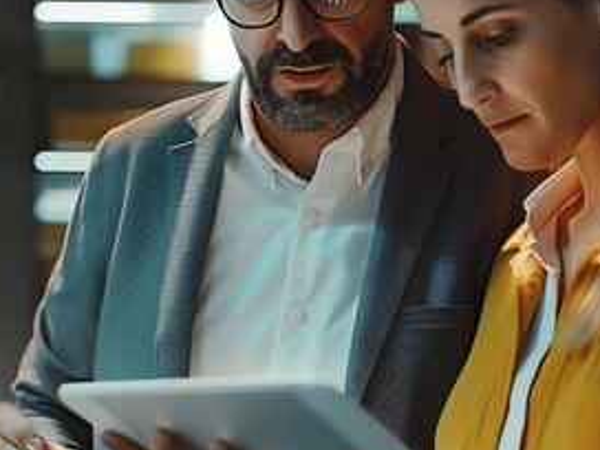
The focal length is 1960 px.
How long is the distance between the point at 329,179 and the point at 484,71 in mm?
529

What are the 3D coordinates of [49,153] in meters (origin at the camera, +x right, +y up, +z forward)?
(-0.98, 0.28, 7.69)

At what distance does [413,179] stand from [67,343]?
49 cm

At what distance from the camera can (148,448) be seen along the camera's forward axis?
6.09ft

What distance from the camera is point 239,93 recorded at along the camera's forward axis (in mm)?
2424

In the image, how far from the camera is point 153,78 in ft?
24.9

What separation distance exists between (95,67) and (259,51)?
18.0 ft

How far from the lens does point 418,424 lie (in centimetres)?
216

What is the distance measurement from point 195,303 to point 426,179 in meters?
0.31

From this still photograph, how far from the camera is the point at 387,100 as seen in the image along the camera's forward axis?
2.30 m

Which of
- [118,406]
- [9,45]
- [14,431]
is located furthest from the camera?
[9,45]

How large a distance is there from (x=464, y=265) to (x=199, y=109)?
0.45m

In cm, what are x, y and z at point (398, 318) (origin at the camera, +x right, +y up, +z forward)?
(11, -10, 216)

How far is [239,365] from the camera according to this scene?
7.61 feet

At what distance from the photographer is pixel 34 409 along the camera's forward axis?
7.90 ft

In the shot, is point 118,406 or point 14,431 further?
point 14,431

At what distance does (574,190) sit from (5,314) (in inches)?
236

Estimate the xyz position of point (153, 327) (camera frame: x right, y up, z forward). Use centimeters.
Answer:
(-17, -12, 230)

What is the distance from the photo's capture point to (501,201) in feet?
7.27

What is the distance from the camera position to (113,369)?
2.31 meters

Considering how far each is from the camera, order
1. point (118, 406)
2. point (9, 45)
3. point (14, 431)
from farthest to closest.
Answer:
point (9, 45) > point (14, 431) > point (118, 406)

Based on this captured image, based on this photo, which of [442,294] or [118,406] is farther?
[442,294]
